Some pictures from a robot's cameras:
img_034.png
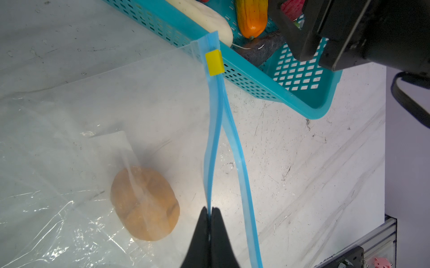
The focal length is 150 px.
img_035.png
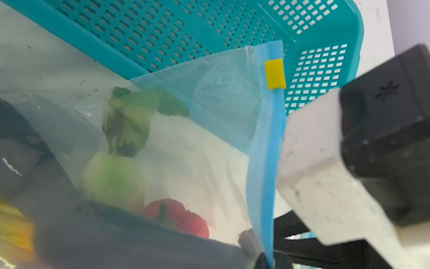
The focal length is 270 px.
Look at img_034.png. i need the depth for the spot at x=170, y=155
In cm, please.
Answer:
approximately 22.5 cm
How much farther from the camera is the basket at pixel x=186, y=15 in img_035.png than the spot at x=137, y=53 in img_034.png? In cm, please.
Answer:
14.7 cm
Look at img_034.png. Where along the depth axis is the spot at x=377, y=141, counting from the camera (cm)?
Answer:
approximately 45.2 cm
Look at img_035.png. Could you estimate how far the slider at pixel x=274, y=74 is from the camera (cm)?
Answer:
approximately 13.3 cm
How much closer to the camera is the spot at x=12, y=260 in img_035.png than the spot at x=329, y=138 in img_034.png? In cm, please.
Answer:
13.9 cm
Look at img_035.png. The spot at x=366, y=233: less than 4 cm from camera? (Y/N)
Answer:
N
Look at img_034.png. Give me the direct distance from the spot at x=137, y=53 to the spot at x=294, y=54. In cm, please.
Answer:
approximately 19.1 cm
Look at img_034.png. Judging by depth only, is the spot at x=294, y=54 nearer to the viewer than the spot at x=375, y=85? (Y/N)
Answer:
Y
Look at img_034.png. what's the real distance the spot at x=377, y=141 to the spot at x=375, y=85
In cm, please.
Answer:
approximately 15.6 cm
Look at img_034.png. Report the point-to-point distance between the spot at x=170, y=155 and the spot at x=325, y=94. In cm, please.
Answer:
approximately 22.6 cm
